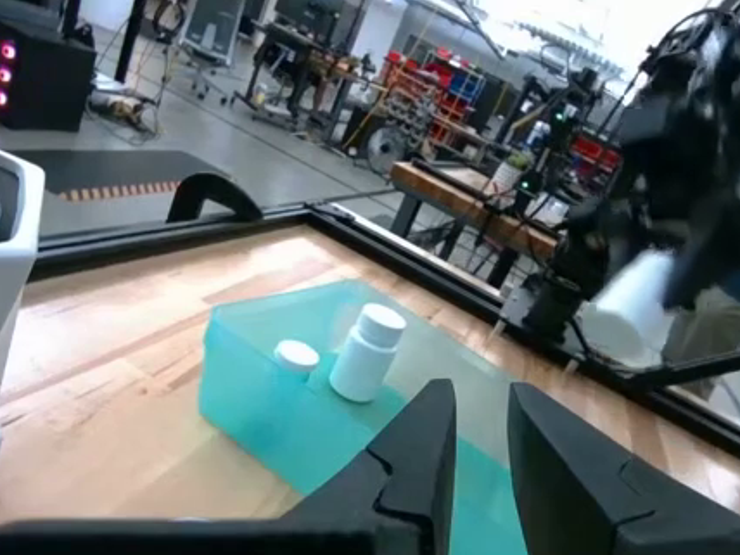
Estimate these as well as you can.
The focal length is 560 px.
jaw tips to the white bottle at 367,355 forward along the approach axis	29.9 cm
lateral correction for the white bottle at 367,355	Left
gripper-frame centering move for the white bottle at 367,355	Left by 6.3 cm and down by 12.2 cm
